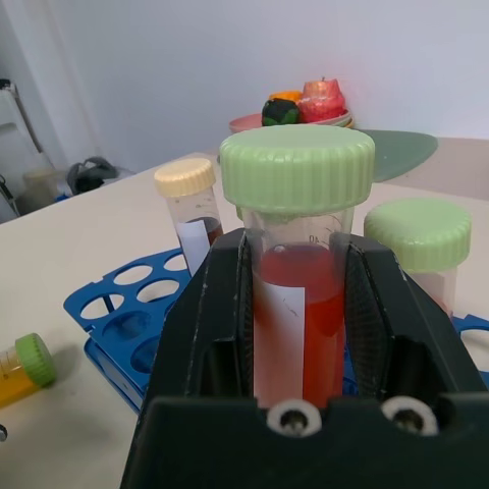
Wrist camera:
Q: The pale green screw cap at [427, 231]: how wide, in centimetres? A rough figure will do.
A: approx. 3 centimetres
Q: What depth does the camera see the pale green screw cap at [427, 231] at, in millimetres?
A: approx. 118 millimetres
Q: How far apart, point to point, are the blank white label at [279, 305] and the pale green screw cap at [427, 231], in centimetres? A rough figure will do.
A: approx. 5 centimetres
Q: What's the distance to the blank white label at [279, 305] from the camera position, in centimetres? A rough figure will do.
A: approx. 9 centimetres
